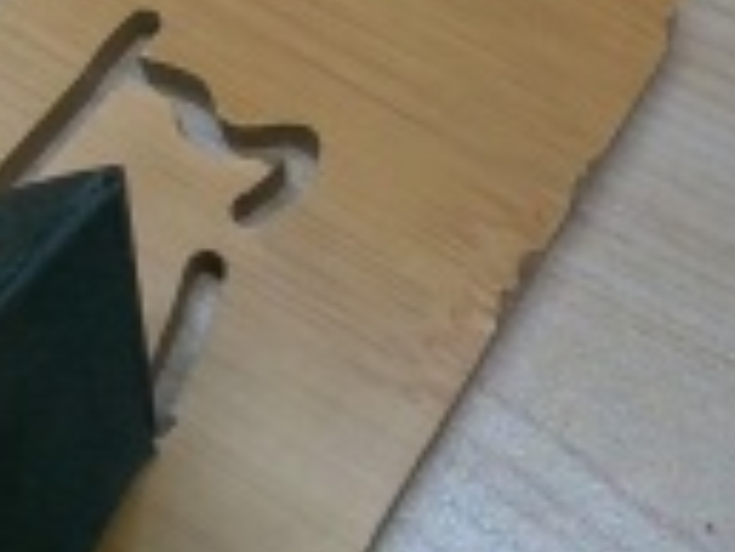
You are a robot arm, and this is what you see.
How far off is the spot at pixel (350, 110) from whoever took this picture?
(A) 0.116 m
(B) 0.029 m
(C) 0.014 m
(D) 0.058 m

(A)

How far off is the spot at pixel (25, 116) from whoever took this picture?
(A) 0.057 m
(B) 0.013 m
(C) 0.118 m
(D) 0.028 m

(C)

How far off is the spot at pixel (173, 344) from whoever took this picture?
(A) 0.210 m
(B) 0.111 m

(B)

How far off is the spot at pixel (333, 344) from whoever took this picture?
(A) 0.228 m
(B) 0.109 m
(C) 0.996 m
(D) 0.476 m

(B)

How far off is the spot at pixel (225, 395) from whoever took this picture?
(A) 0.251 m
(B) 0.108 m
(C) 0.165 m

(B)

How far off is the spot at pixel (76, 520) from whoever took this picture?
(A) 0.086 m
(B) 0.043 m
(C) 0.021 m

(A)

